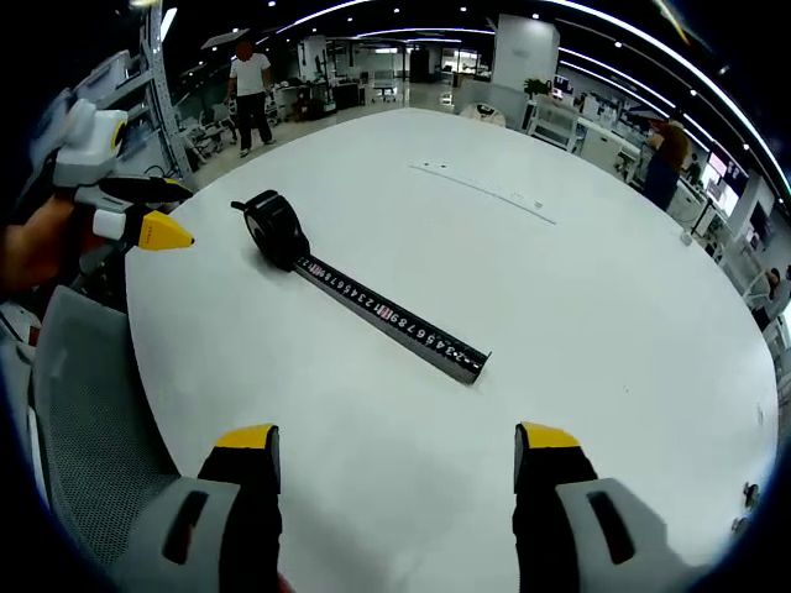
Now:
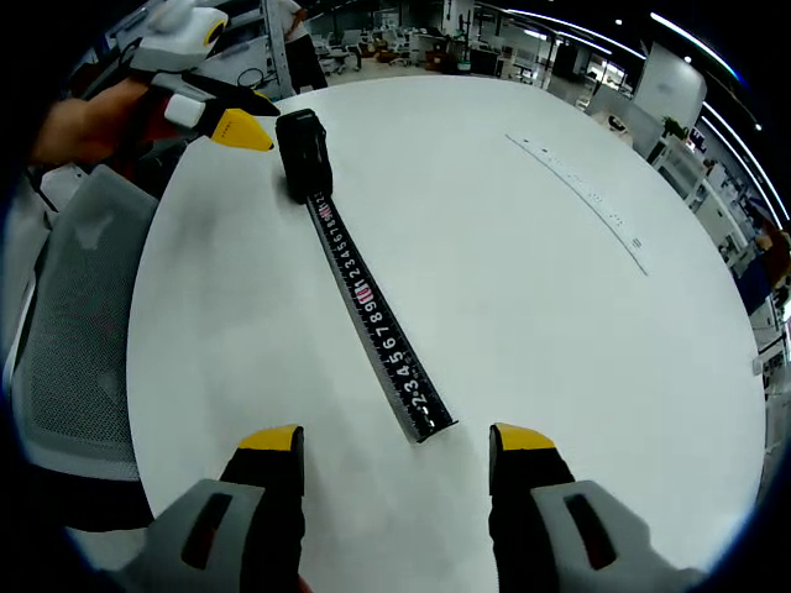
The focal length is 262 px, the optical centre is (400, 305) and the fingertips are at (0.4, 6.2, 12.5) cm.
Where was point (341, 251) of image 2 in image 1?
[349, 292]
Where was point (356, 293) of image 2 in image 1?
[379, 314]
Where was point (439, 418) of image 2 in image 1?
[476, 360]
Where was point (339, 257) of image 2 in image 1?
[350, 297]
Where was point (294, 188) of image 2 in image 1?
[279, 260]
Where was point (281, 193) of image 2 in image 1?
[263, 267]
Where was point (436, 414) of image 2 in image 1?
[474, 358]
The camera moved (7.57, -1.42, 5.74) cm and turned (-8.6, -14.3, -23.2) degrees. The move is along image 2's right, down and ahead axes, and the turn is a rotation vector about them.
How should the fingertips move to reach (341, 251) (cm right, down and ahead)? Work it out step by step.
In image 1: (349, 292)
Lens distortion: small
With the camera's turn undone = (349, 292) rotated by (8.6, 14.3, 23.2) degrees = (430, 247)
Disparity in x = 430 - 341 = 89 px
Pixels from centre = 430 - 400 = 30 px
Depth = (focal length × move right - pixels from centre × move ahead) / disparity = (262 × 7.57 - 30 × 5.74) / 89 = (1983.34 - 172.2) / 89 = 1811.14 / 89 = 20.3 cm
Right of the camera ≈ -4.7 cm
Down from the camera ≈ -4.4 cm
Offset = (right, down, depth) - fingertips = (-4.7, -4.4, 20.3) - (0.4, 6.2, 12.5) = (-5.1, -10.6, 7.8) cm
If I closed now, would that point be between the fingertips? no
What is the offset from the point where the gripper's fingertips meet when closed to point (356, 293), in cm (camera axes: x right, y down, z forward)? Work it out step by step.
In image 1: (379, 314)
Lens distortion: small
With the camera's turn undone = (379, 314) rotated by (8.6, 14.3, 23.2) degrees = (449, 279)
Disparity in x = 449 - 356 = 93 px
Pixels from centre = 449 - 400 = 49 px
Depth = (focal length × move right - pixels from centre × move ahead) / disparity = (262 × 7.57 - 49 × 5.74) / 93 = (1983.34 - 281.26) / 93 = 1702.08 / 93 = 18.3 cm
Right of the camera = (x - centre x) × depth / focal length = (356 - 400) × 18.3 / 262 = -3.1 cm
Down from the camera = (y - centre y) × depth / focal length = (293 - 305) × 18.3 / 262 = -0.8 cm
Offset = (right, down, depth) - fingertips = (-3.1, -0.8, 18.3) - (0.4, 6.2, 12.5) = (-3.5, -7.0, 5.8) cm
If I closed now, would that point be between the fingertips? no
